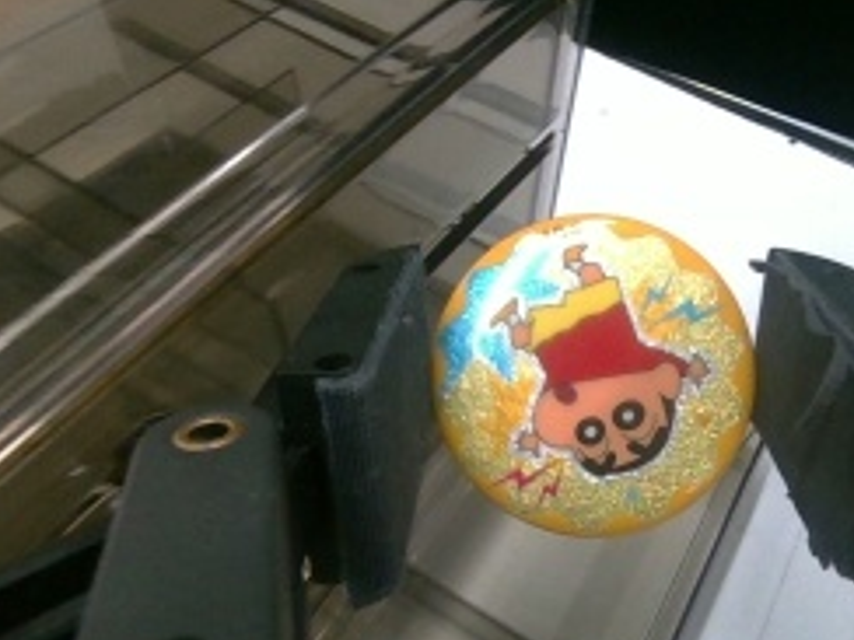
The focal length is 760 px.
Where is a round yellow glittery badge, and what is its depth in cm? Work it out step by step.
Pixel: (589, 347)
Opposite edges: (435, 375), (754, 375)
Size in the image = 754 - 435 = 319 px
Actual size ~ 4.1 cm
Depth = focal length * actual size / size in the image = 760 * 4.1 / 319 = 9.8 cm
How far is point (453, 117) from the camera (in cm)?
11.9
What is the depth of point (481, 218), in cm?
13.9
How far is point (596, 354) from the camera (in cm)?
9.2
